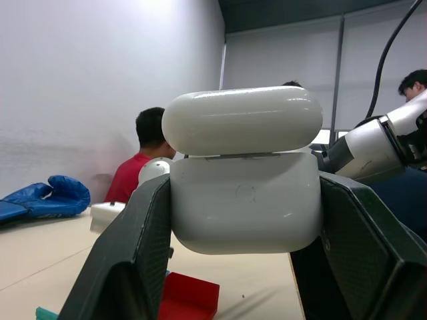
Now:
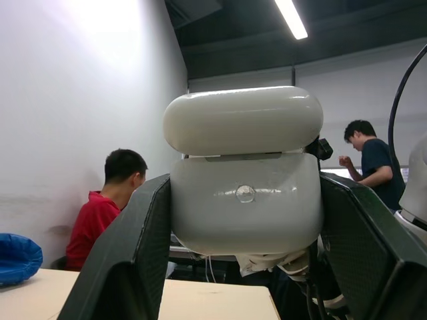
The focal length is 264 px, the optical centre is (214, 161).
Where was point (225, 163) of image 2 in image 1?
moved
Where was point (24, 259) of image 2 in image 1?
[76, 197]
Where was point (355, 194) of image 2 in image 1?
on the gripper
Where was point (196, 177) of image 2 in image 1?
moved
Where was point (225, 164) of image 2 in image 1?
moved
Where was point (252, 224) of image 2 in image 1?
moved
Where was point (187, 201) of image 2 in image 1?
moved
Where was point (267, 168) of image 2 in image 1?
moved
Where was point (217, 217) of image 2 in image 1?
moved
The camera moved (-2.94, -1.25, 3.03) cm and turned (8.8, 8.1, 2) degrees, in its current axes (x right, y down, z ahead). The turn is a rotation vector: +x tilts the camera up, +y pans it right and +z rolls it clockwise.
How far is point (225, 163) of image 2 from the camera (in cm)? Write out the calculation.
In image 1: it moved, so can't triangulate
Depth ~ 9.3 cm
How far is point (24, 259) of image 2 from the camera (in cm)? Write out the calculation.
In image 1: (76, 197)
Lens distortion: small
With the camera's turn undone = (76, 197) rotated by (-8.8, -8.1, -2) degrees = (20, 251)
Shift in y = 251 - 259 = -8 px, too small to triangulate
Depth ~ 71.9 cm
